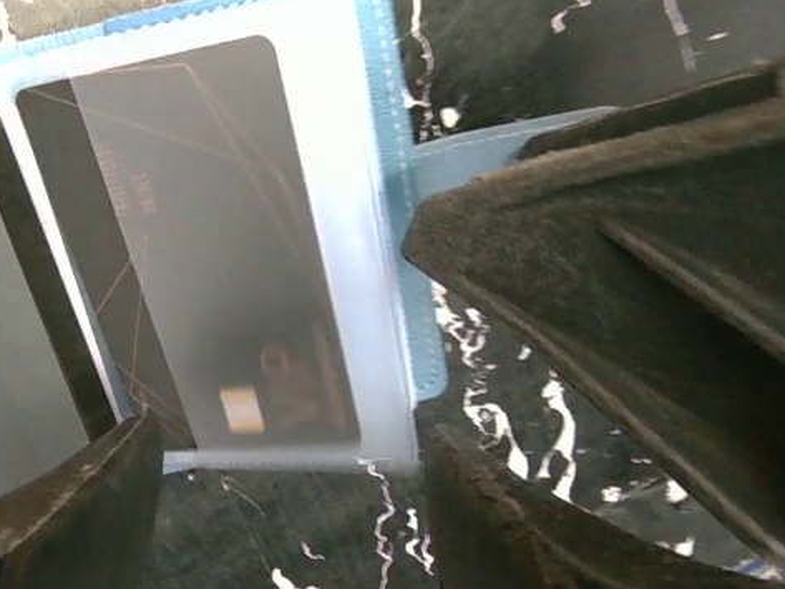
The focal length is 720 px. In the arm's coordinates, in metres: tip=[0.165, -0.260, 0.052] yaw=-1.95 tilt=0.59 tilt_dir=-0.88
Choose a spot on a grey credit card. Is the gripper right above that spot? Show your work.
Grey credit card: at (163, 141)
Going straight down, the gripper lands at: (260, 392)
Gap right in the picture ≈ -0.018 m
Gap up in the picture ≈ 0.057 m
Picture right, in the arm's axes = (cos(yaw), sin(yaw)) = (cos(-1.95), sin(-1.95)) = (-0.370, -0.929)
Picture up, in the arm's axes = (-sin(yaw), cos(yaw)) = (0.929, -0.370)
Move = gap right · picture right + gap up · picture up = -0.018 · (-0.370, -0.929) + 0.057 · (0.929, -0.370) = (0.060, -0.004) m
Goal = tip + move = (0.165, -0.260) + (0.060, -0.004) = (0.225, -0.264) m
Distance to move = √(0.060² + (-0.004)²) = 0.060 m
Lined up (within 0.02 m)? 0.060 ≥ 0.02, so no
